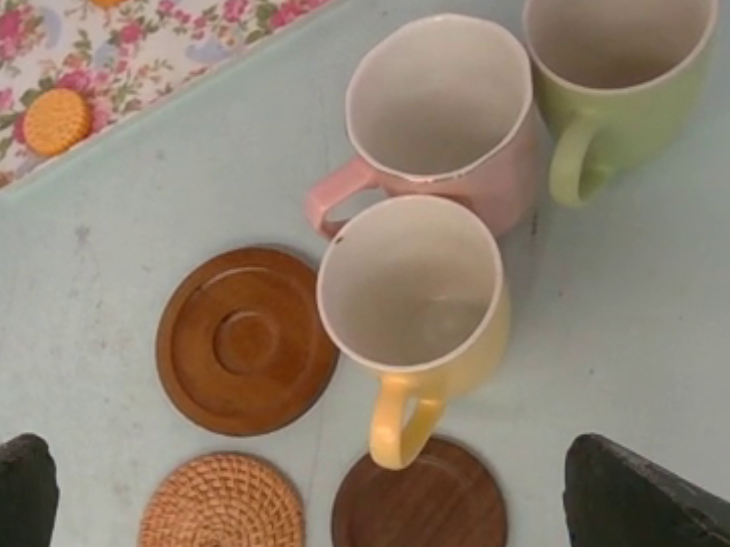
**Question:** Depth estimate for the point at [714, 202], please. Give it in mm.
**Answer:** 456

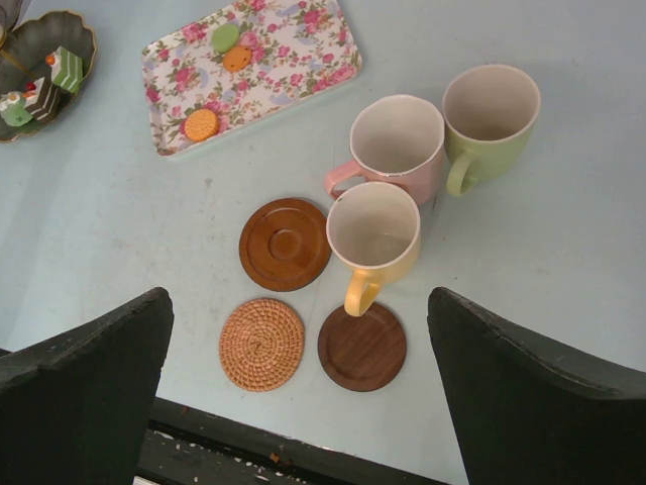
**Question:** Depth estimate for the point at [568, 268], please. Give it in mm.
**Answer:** 425

